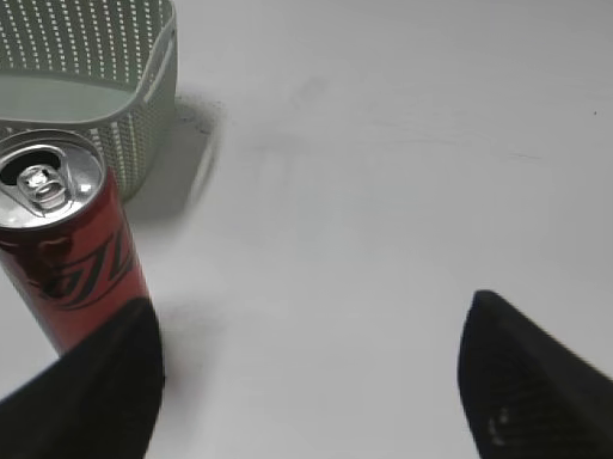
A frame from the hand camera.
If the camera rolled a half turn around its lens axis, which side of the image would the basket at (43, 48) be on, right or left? right
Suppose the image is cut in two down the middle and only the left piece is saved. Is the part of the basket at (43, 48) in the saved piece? yes
